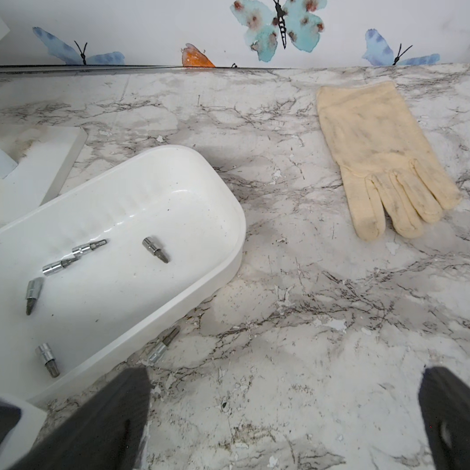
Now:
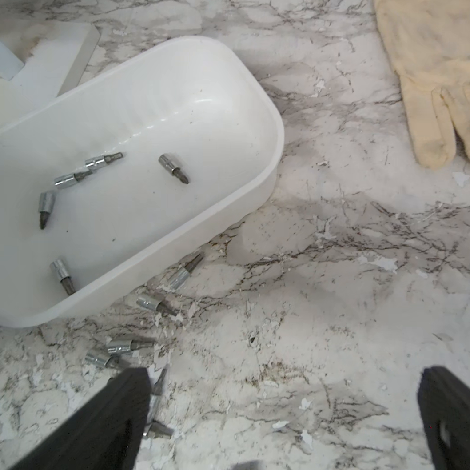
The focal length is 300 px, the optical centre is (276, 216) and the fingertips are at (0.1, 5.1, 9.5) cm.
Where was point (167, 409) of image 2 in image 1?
out of view
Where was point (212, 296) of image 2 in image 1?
[187, 367]
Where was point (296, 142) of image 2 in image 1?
[259, 223]
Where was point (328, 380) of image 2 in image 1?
[292, 436]
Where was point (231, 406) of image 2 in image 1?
out of view
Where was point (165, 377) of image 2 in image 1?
[143, 449]
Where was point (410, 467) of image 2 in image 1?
out of view
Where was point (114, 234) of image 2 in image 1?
[97, 315]
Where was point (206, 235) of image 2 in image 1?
[183, 310]
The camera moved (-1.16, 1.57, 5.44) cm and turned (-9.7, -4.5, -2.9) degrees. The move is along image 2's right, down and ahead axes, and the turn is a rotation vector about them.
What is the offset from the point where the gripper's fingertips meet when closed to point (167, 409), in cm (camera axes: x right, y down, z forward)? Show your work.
Match in image 1: out of view, so can't triangulate
Estimated depth ≈ 22.4 cm
Right of the camera ≈ -8.1 cm
Down from the camera ≈ 13.5 cm
Offset = (right, down, depth) − fingertips = (-8.1, 13.5, 22.4) − (0.1, 5.1, 9.5) = (-8.2, 8.4, 12.9) cm
Would the fingertips close on that exact spot? no
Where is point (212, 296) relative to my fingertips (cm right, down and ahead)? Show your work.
Match in image 1: (187, 367)
Lens distortion: small
Corrected for the turn = (187, 367) rotated by (9.7, 4.5, 2.9) degrees = (211, 302)
Parallax in y = 302 − 296 = 6 px, too small to triangulate
Estimated depth ≈ 25.1 cm
Right of the camera ≈ -5.4 cm
Down from the camera ≈ 6.2 cm
Offset = (right, down, depth) − fingertips = (-5.4, 6.2, 25.1) − (0.1, 5.1, 9.5) = (-5.5, 1.1, 15.6) cm
Would the fingertips close on that exact spot? no
